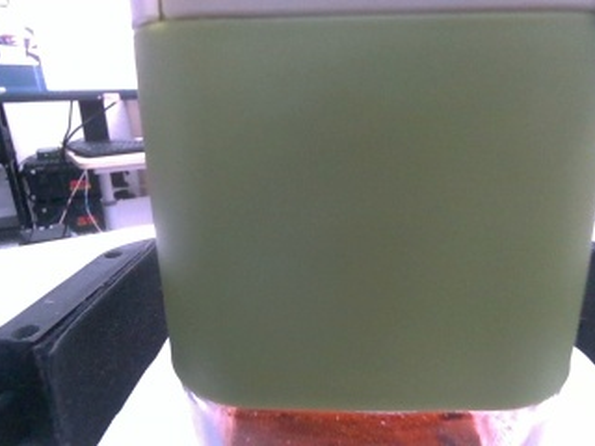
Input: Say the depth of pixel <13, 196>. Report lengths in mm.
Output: 2400 mm.
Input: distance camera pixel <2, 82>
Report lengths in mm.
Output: 1216 mm from the camera.
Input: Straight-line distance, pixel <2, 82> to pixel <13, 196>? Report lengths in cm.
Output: Approximately 143.0 cm.
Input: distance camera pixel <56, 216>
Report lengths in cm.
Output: 244.0 cm.
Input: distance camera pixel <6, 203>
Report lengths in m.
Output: I'd say 2.651 m.
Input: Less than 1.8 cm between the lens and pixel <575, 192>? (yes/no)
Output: No
